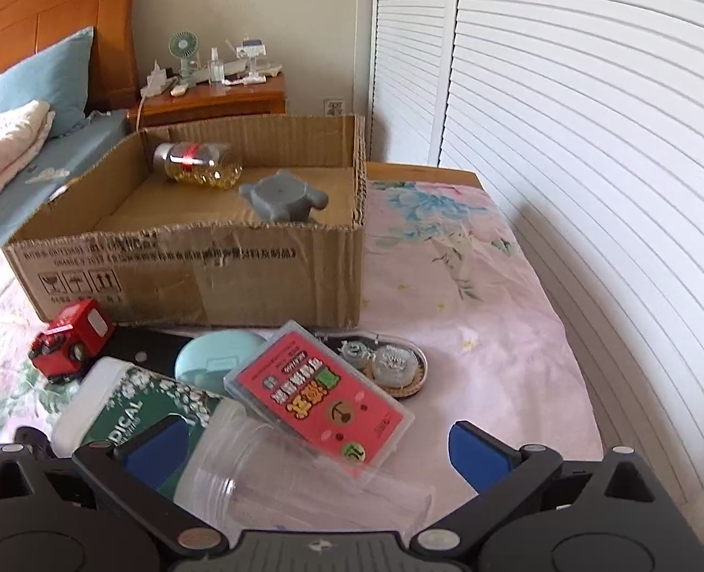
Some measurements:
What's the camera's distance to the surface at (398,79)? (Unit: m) About 1.094 metres.
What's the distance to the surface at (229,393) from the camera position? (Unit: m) About 0.202 metres.
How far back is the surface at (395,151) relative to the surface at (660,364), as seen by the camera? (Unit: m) About 0.925 metres.
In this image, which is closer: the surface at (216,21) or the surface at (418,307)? The surface at (418,307).
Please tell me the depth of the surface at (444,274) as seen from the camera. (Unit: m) About 0.312 metres.
